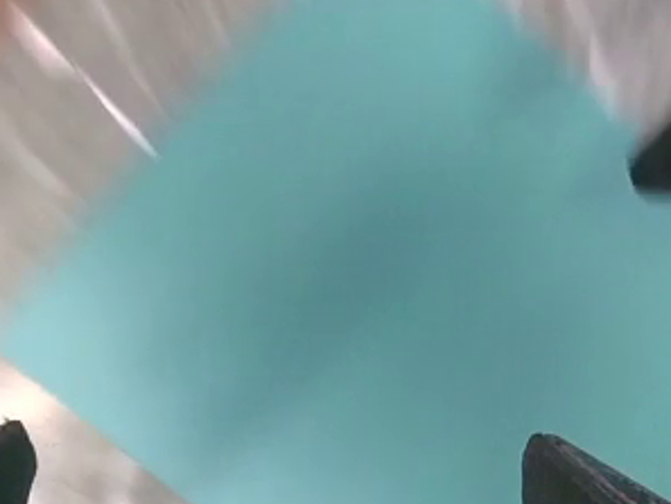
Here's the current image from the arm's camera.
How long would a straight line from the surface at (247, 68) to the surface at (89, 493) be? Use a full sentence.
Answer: A string stretched from the surface at (247, 68) to the surface at (89, 493) would measure 7.2 inches.
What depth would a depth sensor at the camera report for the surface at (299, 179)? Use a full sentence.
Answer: The scene depth at the surface at (299, 179) is 14.4 inches.
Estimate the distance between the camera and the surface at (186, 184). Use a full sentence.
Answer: From the look of it, the surface at (186, 184) is 14.1 inches from the camera.
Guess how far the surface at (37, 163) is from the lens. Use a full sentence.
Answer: The camera sees the surface at (37, 163) at a depth of 13.8 inches.
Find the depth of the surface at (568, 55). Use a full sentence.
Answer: The estimated depth of the surface at (568, 55) from the camera is 15.3 inches.
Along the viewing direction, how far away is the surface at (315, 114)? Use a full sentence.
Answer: From the viewpoint of this photo, the surface at (315, 114) is 14.5 inches away.
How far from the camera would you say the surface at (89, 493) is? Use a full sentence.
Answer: Seen from the camera, the surface at (89, 493) lies at a depth of 13.3 inches.
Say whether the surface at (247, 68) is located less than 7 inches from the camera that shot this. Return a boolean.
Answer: False
